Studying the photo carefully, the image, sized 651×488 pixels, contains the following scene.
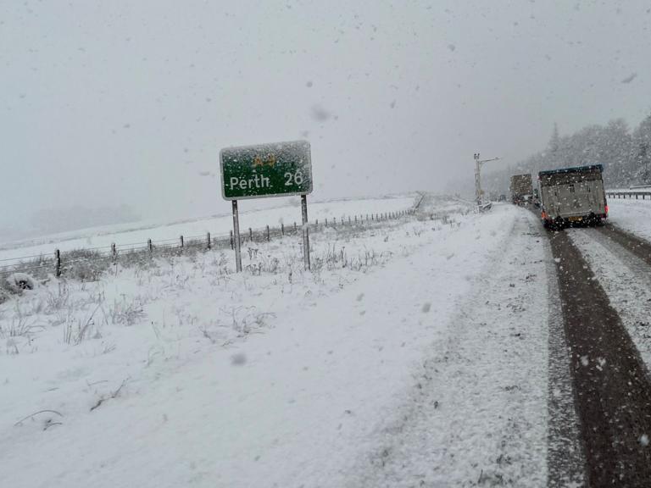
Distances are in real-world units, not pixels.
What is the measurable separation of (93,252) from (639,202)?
42488mm

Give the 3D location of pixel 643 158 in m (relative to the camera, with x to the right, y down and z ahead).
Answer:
(60.33, -16.15, 72.14)

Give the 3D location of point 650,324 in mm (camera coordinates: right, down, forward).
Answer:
(4462, 1109, 5218)

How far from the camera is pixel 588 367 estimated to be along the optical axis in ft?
13.5

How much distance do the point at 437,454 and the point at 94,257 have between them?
891 inches

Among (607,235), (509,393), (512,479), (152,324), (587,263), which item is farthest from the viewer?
(607,235)

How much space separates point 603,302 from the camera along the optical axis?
6.55 meters

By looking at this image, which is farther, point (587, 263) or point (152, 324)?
point (587, 263)

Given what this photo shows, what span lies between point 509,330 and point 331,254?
32.3 feet

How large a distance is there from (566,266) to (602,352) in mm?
6251

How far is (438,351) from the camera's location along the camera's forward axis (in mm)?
4916

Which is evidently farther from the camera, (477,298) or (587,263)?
(587,263)

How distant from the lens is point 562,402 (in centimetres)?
343

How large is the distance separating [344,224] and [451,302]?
116 feet

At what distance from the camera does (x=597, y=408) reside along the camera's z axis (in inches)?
130

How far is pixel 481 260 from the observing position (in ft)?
37.4

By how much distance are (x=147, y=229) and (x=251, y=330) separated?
6498cm

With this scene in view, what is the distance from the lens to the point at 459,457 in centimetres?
281

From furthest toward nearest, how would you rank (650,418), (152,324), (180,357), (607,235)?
1. (607,235)
2. (152,324)
3. (180,357)
4. (650,418)

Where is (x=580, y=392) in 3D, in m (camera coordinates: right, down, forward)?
(2.38, 1.39, 3.59)

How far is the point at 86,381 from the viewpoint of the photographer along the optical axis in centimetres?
463

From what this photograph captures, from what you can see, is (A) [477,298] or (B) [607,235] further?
(B) [607,235]

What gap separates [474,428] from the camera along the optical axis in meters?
3.15
